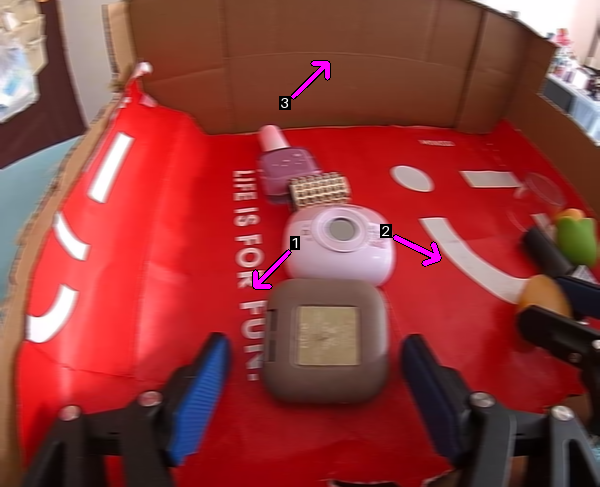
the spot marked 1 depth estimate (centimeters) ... 14.4
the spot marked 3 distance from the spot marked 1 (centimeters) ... 17.8
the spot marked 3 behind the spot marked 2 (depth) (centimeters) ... 4.7
